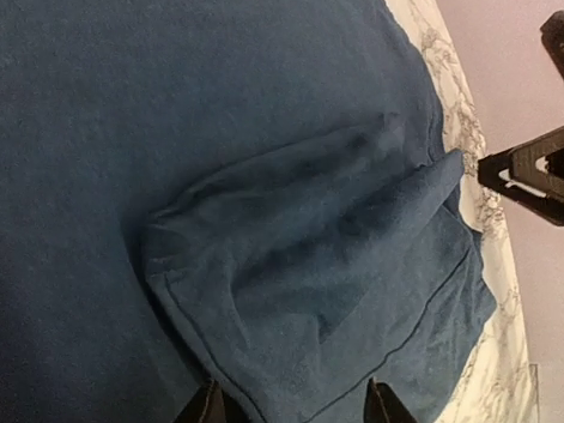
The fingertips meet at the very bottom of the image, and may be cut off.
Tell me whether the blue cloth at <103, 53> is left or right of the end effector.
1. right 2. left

2

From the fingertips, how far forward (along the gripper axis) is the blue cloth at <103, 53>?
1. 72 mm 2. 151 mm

1

